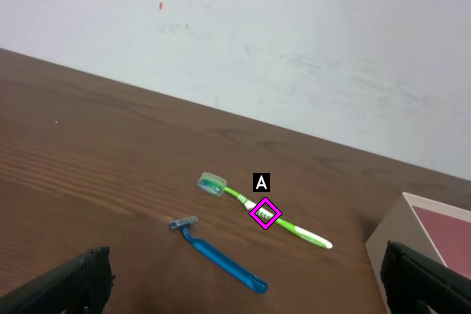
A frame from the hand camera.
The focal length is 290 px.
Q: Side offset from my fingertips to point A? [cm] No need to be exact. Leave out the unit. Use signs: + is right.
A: 3
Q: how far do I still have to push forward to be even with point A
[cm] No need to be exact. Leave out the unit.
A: 22
